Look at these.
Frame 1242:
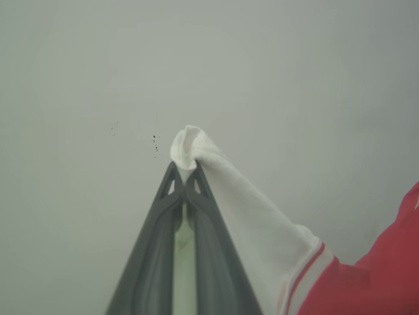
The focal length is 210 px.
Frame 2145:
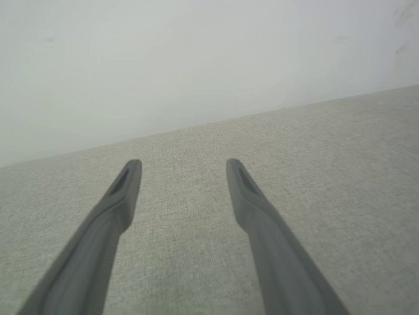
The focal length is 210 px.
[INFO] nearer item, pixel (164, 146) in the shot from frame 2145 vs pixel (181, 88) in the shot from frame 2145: pixel (164, 146) in the shot from frame 2145
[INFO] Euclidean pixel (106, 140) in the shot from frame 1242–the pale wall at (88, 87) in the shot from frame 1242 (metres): 0.12
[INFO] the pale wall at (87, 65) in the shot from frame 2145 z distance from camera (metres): 0.42
